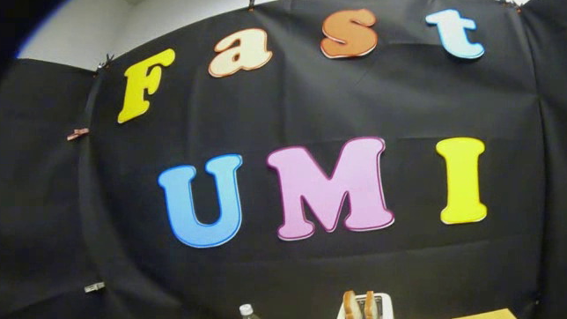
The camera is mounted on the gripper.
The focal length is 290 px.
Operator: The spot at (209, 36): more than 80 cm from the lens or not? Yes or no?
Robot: Yes
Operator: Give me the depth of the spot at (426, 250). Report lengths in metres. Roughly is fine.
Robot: I'd estimate 0.74 m.
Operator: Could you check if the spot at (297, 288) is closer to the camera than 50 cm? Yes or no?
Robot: No
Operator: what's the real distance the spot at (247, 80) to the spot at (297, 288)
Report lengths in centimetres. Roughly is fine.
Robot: About 79 cm, straight-line.
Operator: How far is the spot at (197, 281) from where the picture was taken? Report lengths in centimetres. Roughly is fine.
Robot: 90 cm or so.
